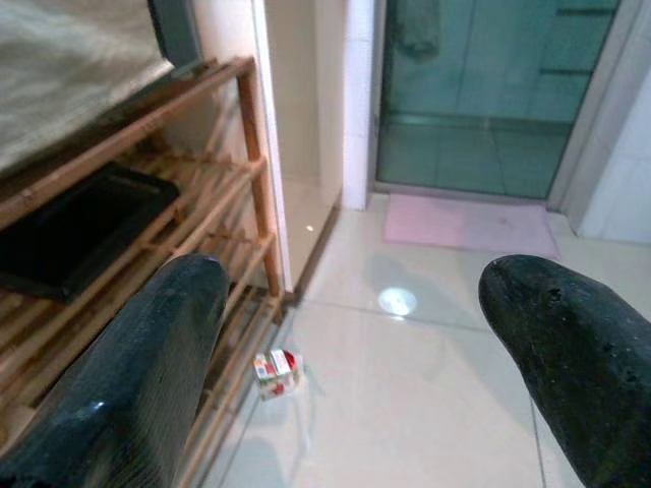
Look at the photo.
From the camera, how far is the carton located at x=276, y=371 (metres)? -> 0.835 m or so.
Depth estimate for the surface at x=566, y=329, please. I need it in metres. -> It's roughly 0.070 m from the lens.
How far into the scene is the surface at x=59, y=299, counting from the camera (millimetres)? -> 468 mm.
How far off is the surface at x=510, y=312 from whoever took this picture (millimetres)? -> 87 mm, roughly.
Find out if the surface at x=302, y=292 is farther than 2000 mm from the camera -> No
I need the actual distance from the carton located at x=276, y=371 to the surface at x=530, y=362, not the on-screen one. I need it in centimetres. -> approx 80.2 cm
